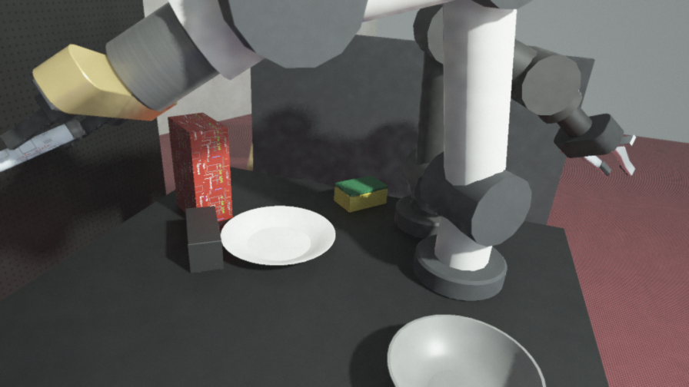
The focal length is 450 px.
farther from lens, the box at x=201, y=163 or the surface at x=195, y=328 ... the box at x=201, y=163
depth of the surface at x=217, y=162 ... 30in
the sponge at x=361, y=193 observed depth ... 34in
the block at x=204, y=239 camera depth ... 26in
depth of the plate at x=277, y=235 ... 30in
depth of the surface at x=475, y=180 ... 23in
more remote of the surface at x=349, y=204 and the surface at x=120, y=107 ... the surface at x=349, y=204
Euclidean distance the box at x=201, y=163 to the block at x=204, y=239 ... 6in
